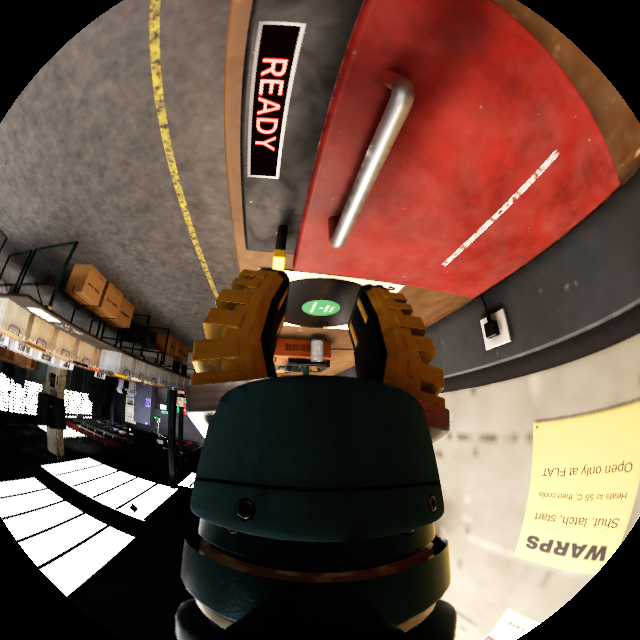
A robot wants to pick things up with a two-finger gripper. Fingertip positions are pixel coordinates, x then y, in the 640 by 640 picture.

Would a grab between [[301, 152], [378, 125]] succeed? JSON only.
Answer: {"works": false, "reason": "finger_hits_object"}

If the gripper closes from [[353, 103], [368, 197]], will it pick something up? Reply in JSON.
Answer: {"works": false, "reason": "slips"}

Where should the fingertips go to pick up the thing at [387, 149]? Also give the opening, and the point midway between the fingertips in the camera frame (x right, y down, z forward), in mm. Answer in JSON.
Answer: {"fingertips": [[324, 152], [396, 162]], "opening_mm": 52, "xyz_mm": [29, -114, 128]}

